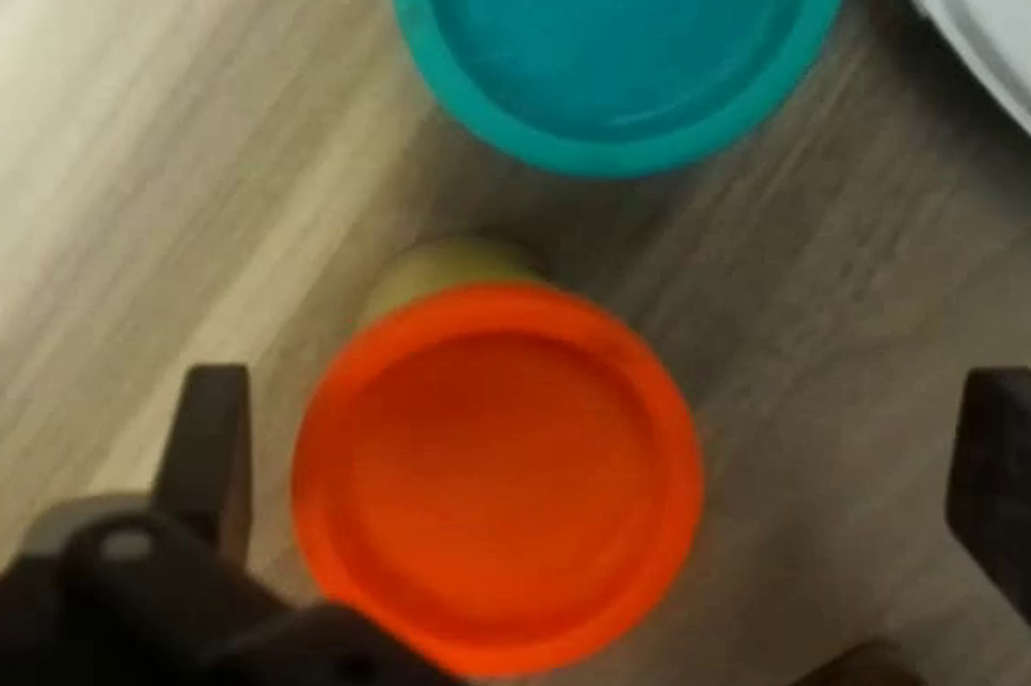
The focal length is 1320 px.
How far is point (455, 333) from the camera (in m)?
0.158
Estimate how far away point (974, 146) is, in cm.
20.6
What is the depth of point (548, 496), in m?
0.164
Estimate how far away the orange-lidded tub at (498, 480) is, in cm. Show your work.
Actual size ~ 5.1 cm
Edges: (326, 370), (674, 578)
Size in pixels = sqrt((674 - 326)**2 + (578 - 370)**2) = 405 px
Distance from the camera = focal length * actual size / size in pixels = 1320 * 5.1 / 405 = 16.6 cm
